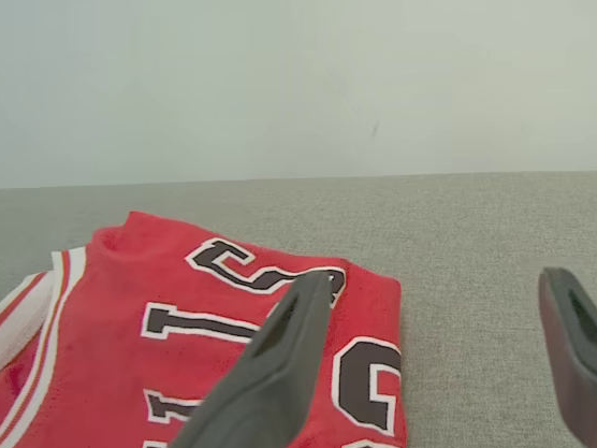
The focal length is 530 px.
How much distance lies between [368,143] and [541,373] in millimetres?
475

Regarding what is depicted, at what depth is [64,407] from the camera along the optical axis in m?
0.242

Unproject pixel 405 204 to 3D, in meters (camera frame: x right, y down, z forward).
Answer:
(0.083, -0.017, 0.418)

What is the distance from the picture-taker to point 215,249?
0.822 ft

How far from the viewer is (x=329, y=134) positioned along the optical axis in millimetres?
679

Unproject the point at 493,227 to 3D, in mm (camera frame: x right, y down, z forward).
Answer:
(135, 0, 355)

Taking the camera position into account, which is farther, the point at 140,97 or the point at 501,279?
the point at 140,97

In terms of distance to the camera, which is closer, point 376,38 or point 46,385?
point 46,385

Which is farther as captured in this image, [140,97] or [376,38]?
[140,97]

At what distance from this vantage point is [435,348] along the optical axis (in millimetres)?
256

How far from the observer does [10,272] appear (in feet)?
1.366

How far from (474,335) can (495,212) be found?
0.483 feet

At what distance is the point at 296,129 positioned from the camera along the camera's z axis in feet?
2.264

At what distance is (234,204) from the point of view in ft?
1.553

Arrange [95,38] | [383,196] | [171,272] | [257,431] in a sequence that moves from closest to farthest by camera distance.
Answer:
[257,431]
[171,272]
[383,196]
[95,38]

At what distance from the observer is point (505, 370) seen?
0.233 m

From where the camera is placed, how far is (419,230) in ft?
1.209

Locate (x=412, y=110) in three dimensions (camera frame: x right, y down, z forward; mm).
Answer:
(135, -138, 631)

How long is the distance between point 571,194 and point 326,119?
0.351 metres

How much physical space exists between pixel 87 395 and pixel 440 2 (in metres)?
0.514

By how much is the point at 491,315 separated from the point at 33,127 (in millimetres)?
707

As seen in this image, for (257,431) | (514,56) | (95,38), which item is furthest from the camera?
(95,38)

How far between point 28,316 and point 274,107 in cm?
44.6
